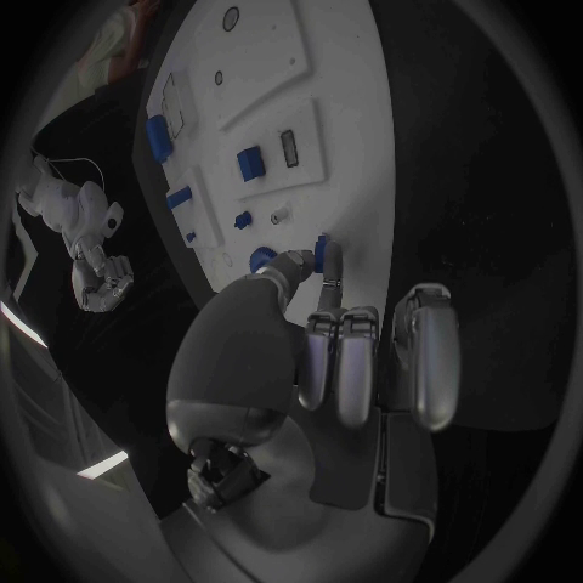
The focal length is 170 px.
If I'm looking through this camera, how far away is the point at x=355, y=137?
It's about 9.3 centimetres away.

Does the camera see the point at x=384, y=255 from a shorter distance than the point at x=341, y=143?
no

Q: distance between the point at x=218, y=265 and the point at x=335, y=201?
Close to 25.4 centimetres.

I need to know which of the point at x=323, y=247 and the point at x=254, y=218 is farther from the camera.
The point at x=254, y=218 is the farther one.

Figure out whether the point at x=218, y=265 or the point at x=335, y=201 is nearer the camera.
Closer: the point at x=335, y=201

